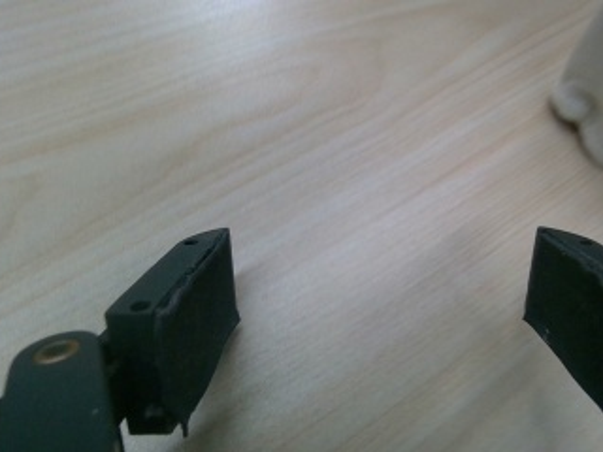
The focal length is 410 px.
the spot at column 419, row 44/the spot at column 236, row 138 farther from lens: spot at column 419, row 44
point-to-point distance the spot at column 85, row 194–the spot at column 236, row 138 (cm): 4.9
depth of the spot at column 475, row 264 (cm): 12.3
